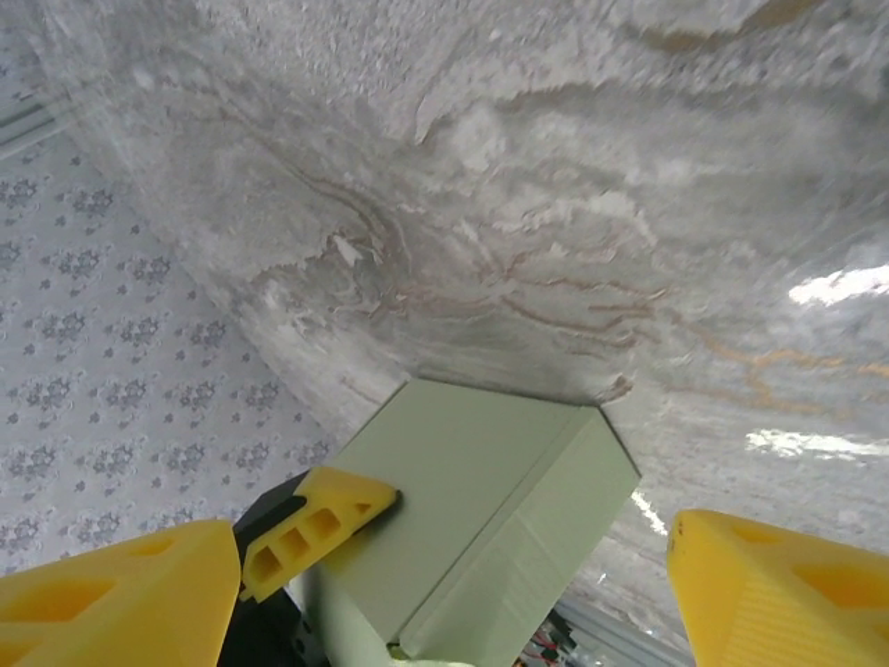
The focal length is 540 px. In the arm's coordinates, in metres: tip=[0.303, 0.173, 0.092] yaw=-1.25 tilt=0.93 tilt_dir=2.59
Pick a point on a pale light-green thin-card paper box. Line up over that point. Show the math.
Pale light-green thin-card paper box: pixel (514, 482)
Spot straight below the gripper: (700, 278)
Gap right in the image: about -0.014 m
Gap up in the image: about -0.091 m
Image right, in the arm's axes = (cos(yaw), sin(yaw)) = (cos(-1.25), sin(-1.25)) = (0.315, -0.949)
Image up, in the arm's axes = (-sin(yaw), cos(yaw)) = (0.949, 0.315)
Move = gap right * image right + gap up * image up = -0.014 * (0.315, -0.949) + (-0.091) * (0.949, 0.315) = (-0.091, -0.015) m
Goal = tip + move = (0.303, 0.173) + (-0.091, -0.015) = (0.212, 0.158) m
Distance to move = sqrt((-0.091)^2 + (-0.015)^2) = 0.092 m
Lined up already (within 0.02 m)? 0.092 >= 0.02, so no
